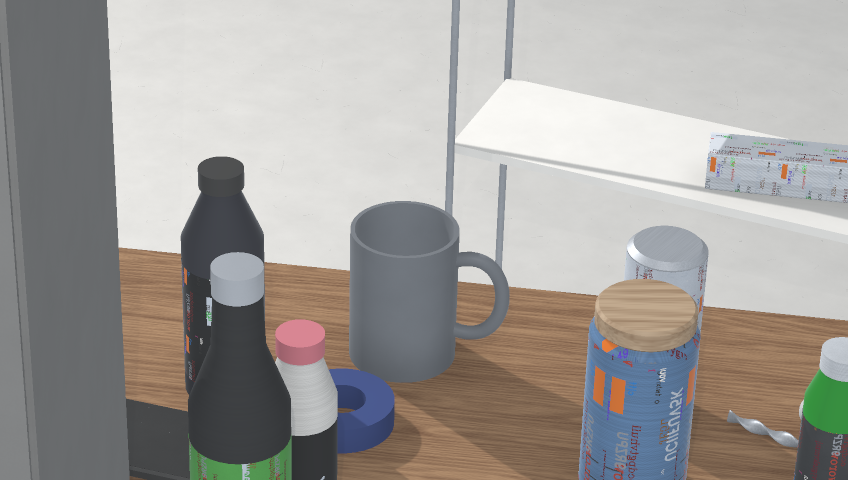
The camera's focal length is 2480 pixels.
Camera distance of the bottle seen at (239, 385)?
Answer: Maybe 4.6 ft.
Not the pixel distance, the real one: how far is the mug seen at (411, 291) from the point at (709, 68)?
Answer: They're about 6.0 ft apart.
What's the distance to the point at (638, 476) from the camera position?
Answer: Depth: 5.1 ft.
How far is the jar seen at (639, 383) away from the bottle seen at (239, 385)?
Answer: About 0.9 ft.
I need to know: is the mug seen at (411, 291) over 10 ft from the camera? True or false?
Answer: false
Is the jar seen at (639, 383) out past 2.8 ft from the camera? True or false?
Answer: true
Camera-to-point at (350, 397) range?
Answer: Roughly 5.5 ft from the viewpoint.
